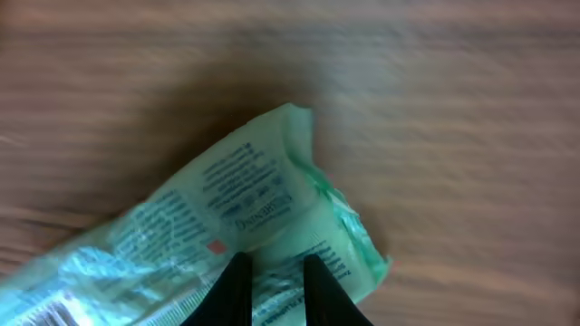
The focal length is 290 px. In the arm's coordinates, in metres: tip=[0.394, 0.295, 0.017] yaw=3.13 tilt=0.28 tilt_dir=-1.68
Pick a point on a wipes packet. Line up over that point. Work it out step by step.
Wipes packet: pixel (250, 200)
Going straight down, the gripper lands at: (286, 269)
Gap right in the picture: about -0.011 m
Gap up in the picture: about 0.023 m
Picture right, in the arm's axes = (cos(yaw), sin(yaw)) = (cos(3.13), sin(3.13)) = (-1.000, 0.012)
Picture up, in the arm's axes = (-sin(yaw), cos(yaw)) = (-0.012, -1.000)
Move = gap right * picture right + gap up * picture up = -0.011 * (-1.000, 0.012) + 0.023 * (-0.012, -1.000) = (0.011, -0.023) m
Target = tip + move = (0.394, 0.295) + (0.011, -0.023) = (0.405, 0.272) m
Length of the move = sqrt(0.011^2 + (-0.023)^2) = 0.025 m
Lined up already (within 0.02 m)? 0.025 >= 0.02, so no
